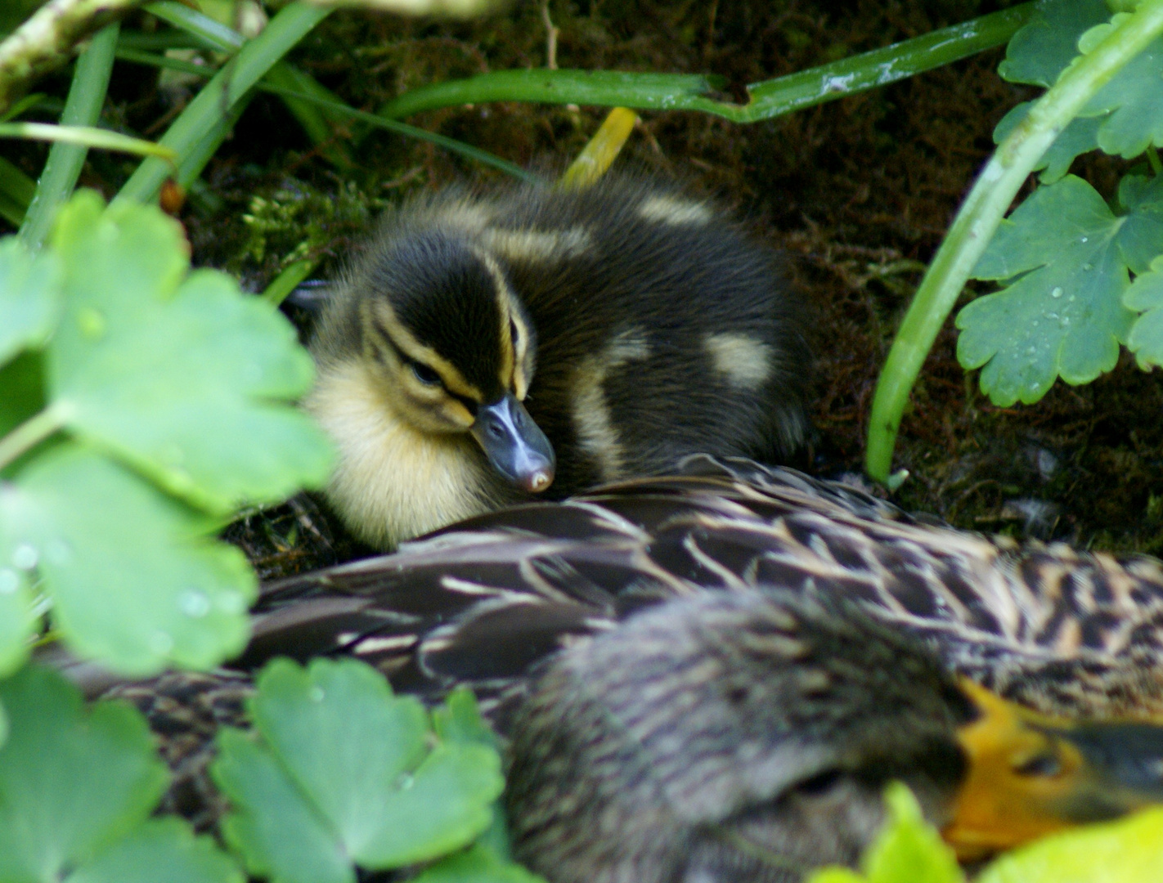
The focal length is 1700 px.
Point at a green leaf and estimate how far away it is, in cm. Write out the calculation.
Pixel: (177, 365)
Endpoints: (60, 217), (286, 495)
Apparent size = √((286 − 60)² + (495 − 217)²) = 358 px
True size ≈ 4.4 cm
Distance from the camera = focal length × true size / apparent size = 1700 × 4.4 / 358 = 20.9 cm
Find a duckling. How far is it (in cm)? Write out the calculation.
Pixel: (548, 351)
Endpoints: (303, 403), (796, 302)
Apparent size = √((796 − 303)² + (403 − 302)²) = 503 px
True size ≈ 10.2 cm
Distance from the camera = focal length × true size / apparent size = 1700 × 10.2 / 503 = 34.5 cm
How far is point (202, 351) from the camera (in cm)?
20.8
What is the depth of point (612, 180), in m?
0.362
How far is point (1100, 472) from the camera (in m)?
0.365
